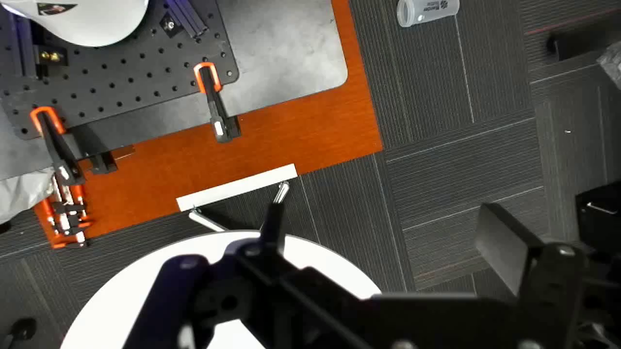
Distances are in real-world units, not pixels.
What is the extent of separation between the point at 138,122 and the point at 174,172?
76.0 cm

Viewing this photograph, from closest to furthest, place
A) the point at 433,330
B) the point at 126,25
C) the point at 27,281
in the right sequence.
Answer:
the point at 433,330
the point at 126,25
the point at 27,281

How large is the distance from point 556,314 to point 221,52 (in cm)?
49.5

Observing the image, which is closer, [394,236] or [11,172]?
[11,172]

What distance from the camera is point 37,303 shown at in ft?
4.428

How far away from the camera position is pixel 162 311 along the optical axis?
88 millimetres

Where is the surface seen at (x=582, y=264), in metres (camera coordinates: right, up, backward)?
(0.082, -0.027, -0.109)

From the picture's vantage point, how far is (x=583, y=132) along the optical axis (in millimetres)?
1463

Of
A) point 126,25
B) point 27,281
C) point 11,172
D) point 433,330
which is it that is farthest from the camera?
point 27,281

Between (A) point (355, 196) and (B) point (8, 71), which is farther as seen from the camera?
(A) point (355, 196)

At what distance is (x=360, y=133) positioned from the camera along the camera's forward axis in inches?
48.79

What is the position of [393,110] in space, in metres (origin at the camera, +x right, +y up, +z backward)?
(0.302, 0.245, -1.332)

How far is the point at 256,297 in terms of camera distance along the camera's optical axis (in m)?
0.112

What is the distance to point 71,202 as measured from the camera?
122.6 cm

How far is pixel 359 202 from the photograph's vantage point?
1.403m

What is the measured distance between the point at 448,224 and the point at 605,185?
726mm

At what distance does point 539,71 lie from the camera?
4.514 feet

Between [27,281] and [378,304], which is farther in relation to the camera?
[27,281]

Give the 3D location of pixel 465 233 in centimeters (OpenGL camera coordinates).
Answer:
(64.3, -24.3, -149.4)

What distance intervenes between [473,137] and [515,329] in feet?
4.802

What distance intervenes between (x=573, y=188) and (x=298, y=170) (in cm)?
119.3

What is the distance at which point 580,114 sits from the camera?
1.443 m

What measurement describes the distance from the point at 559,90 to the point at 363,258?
102.3cm
